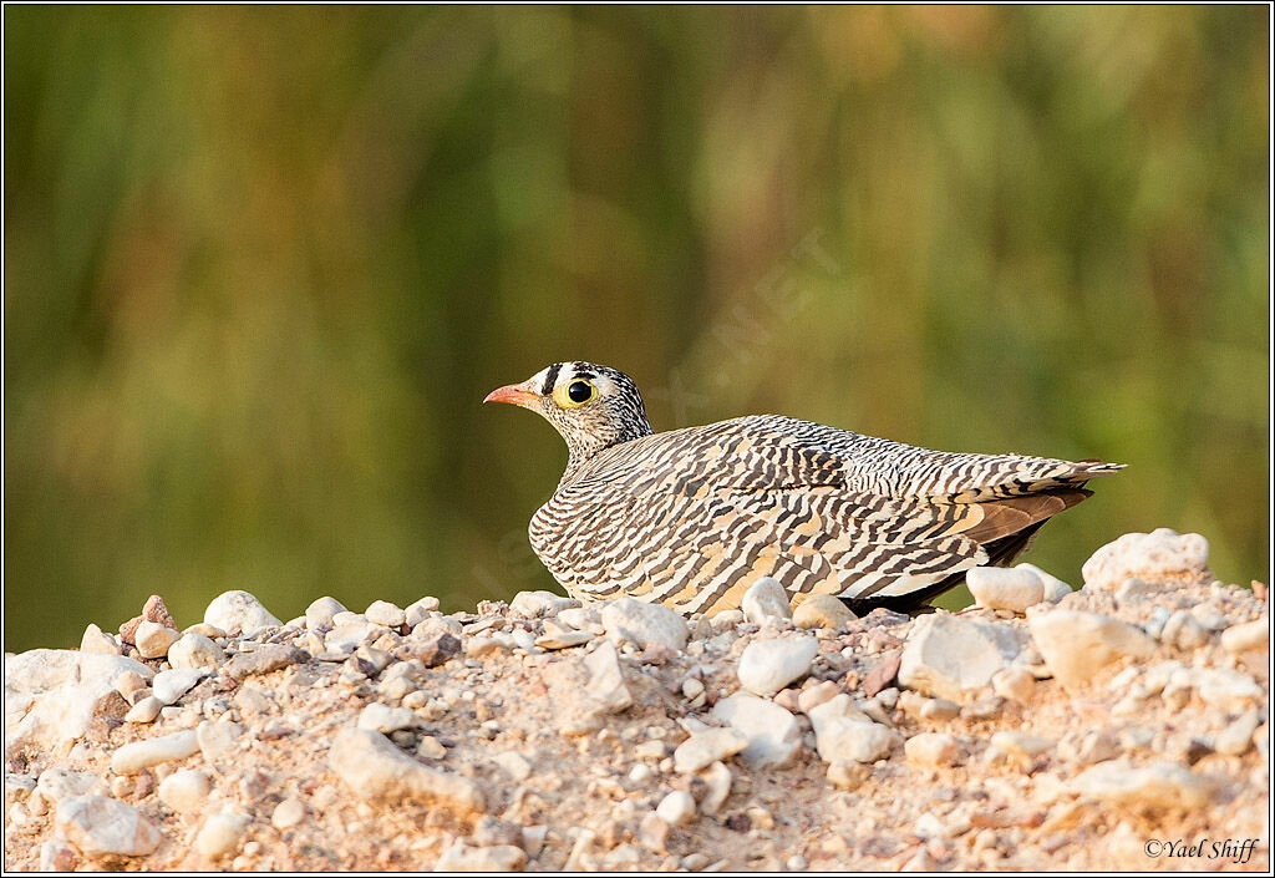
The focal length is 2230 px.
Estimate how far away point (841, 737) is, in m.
0.649
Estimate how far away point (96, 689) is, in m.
0.710
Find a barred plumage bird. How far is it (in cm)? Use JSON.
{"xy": [768, 506], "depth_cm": 87.4}
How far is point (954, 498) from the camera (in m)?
0.861
